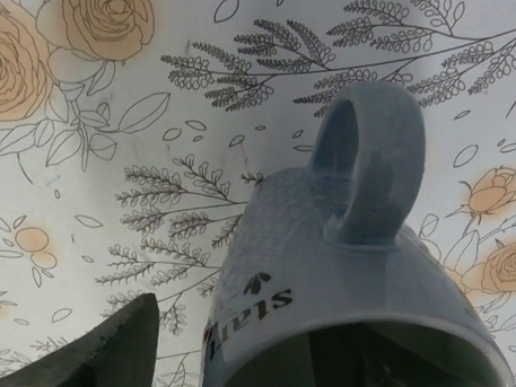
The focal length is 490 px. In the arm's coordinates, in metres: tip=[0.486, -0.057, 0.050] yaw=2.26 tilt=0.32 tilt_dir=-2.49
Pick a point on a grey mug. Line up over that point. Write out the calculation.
Grey mug: at (317, 269)
Spot straight below the gripper: (232, 301)
Gap right in the picture ≈ 0.018 m
Gap up in the picture ≈ 0.036 m
Picture right, in the arm's axes = (cos(yaw), sin(yaw)) = (cos(2.26), sin(2.26)) = (-0.636, 0.772)
Picture up, in the arm's axes = (-sin(yaw), cos(yaw)) = (-0.772, -0.636)
Move = gap right × picture right + gap up × picture up = 0.018 × (-0.636, 0.772) + 0.036 × (-0.772, -0.636) = (-0.039, -0.009) m
Target = tip + move = (0.486, -0.057) + (-0.039, -0.009) = (0.447, -0.066) m
Length of the move = √((-0.039)² + (-0.009)²) = 0.040 m
Lined up already (within 0.02 m)? 0.040 ≥ 0.02, so no
